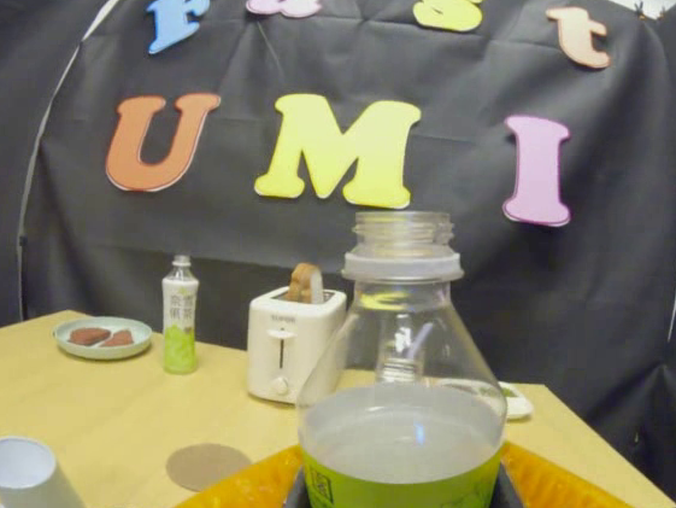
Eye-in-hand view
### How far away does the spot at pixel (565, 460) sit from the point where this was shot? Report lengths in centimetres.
about 35.8 cm

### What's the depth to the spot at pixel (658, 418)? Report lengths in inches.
about 24.0 in

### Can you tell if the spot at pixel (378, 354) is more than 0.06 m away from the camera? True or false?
true

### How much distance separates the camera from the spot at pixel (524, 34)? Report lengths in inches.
about 32.4 in

